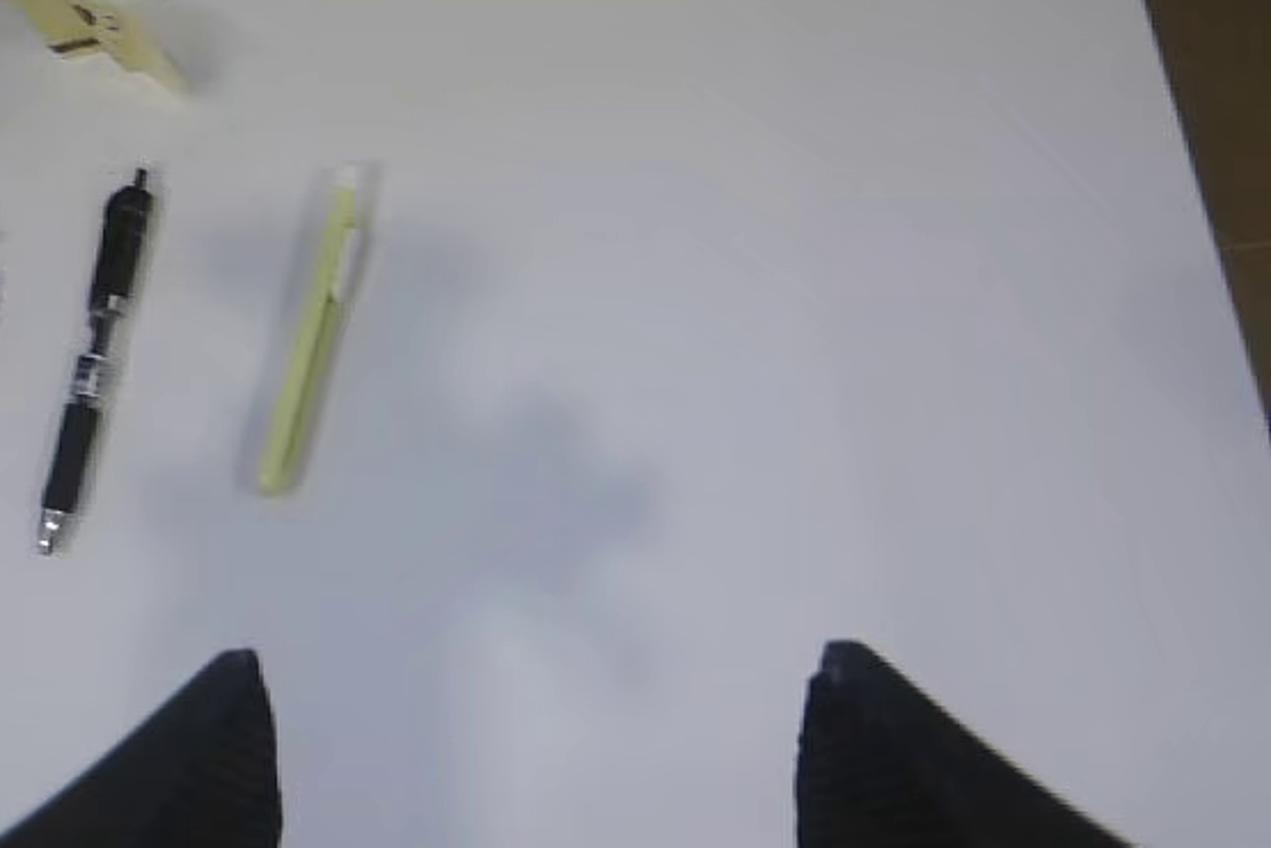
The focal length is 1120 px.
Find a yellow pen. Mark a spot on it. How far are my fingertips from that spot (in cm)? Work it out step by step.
Where the fingertips would meet: pixel (531, 678), depth ≈ 12.1 cm
Yellow pen: pixel (342, 244), depth ≈ 41.1 cm
Forward = object depth - fingertip depth = 41.1 - 12.1 = 29.0 cm
Right of the fingertips ≈ -7.2 cm
Down from the fingertips ≈ -9.8 cm
Straight-line distance = sqrt(forward^2 + right^2 + down^2) = sqrt(29.0^2 + (-7.2)^2 + (-9.8)^2) = 31.4 cm
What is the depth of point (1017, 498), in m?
0.392
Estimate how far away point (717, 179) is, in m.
0.421
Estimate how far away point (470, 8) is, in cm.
44.1
